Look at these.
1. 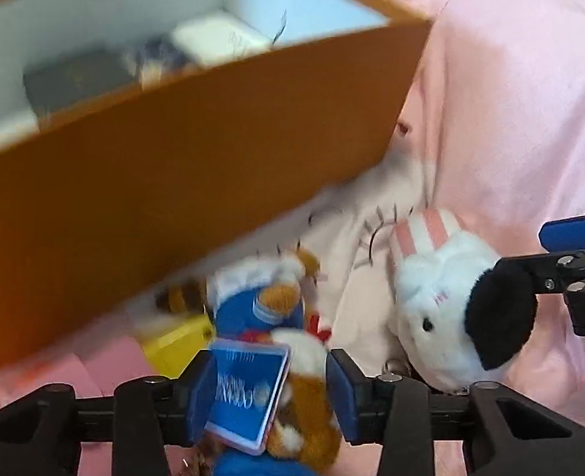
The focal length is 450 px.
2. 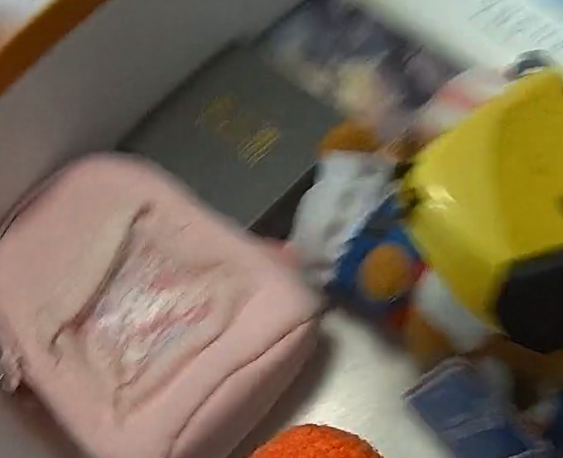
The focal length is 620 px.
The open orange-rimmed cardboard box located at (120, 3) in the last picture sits 174 mm from the camera.
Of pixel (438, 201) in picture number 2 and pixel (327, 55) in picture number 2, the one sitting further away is pixel (327, 55) in picture number 2.
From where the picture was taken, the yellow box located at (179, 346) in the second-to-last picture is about 187 mm away.
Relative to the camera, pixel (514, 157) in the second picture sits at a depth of 131 mm.
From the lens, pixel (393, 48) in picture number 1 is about 204 mm away.
